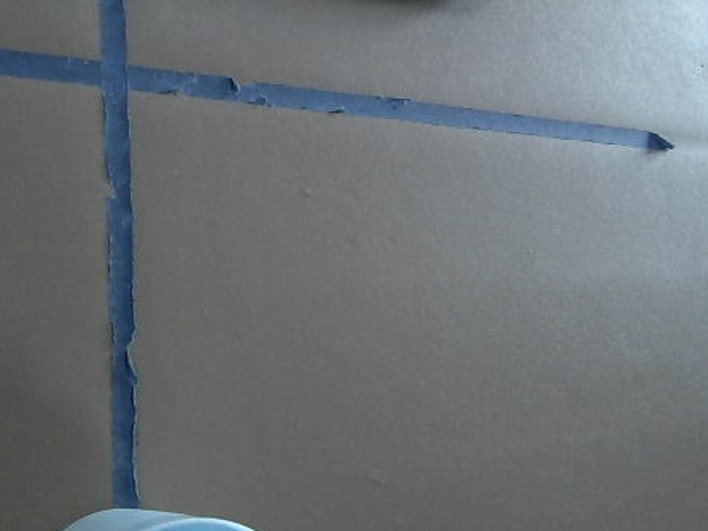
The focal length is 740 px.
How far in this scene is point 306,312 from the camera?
30.5cm

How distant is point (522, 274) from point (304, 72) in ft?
0.477

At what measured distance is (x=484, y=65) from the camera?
14.81 inches

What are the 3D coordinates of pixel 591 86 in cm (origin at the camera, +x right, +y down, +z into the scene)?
(12.8, -9.7, 41.6)

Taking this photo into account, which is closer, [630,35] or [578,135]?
[578,135]

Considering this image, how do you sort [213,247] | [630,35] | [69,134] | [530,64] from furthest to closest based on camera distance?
[630,35] > [530,64] > [213,247] > [69,134]

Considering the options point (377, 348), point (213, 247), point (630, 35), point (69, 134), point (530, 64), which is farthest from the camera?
point (630, 35)

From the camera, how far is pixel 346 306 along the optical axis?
12.43 inches

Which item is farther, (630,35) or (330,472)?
(630,35)

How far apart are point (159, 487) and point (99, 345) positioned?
56 millimetres

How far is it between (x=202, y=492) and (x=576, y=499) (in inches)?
7.69

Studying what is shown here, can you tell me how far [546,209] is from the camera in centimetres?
38.6

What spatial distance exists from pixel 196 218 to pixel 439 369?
0.428 feet

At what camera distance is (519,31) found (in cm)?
39.2

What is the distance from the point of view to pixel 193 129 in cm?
28.9

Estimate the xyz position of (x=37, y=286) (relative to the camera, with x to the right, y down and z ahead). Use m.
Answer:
(-0.110, 0.007, 0.250)

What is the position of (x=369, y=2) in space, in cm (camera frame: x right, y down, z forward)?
(0.7, -12.1, 34.4)

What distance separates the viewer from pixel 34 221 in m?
0.253

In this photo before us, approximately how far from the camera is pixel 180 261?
279 millimetres

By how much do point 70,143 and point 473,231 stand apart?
0.616ft

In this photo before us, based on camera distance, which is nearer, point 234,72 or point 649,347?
point 234,72

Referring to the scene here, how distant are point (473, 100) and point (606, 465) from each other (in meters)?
0.196

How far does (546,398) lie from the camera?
0.369 metres
